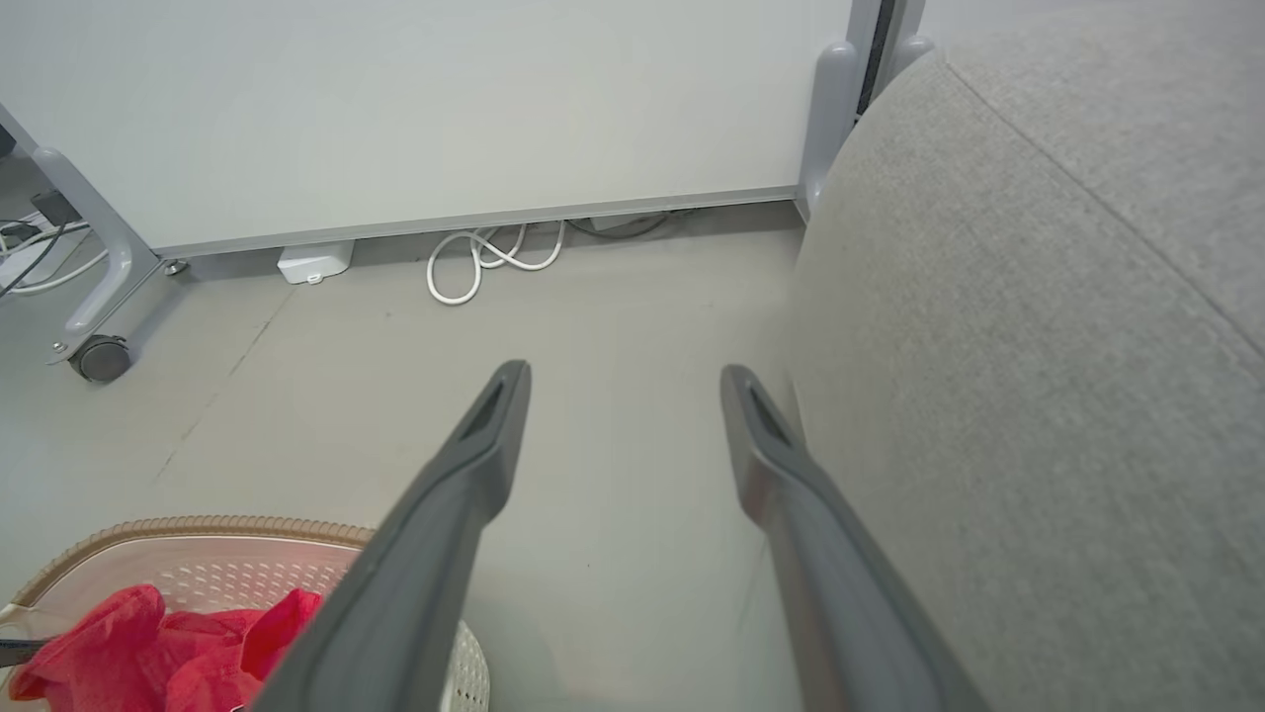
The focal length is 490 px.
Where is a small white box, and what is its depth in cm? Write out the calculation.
Location: (313, 262)
Opposite edges: (278, 267), (350, 260)
Apparent size = √((350 − 278)² + (267 − 260)²) = 72 px
Actual size ≈ 10.0 cm
Distance from the camera = focal length × actual size / apparent size = 490 × 10.0 / 72 = 68.1 cm
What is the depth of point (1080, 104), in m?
0.160
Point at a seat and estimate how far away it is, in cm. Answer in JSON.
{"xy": [1018, 395], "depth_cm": 14.0}
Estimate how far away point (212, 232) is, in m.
0.665
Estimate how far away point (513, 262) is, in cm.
68.7
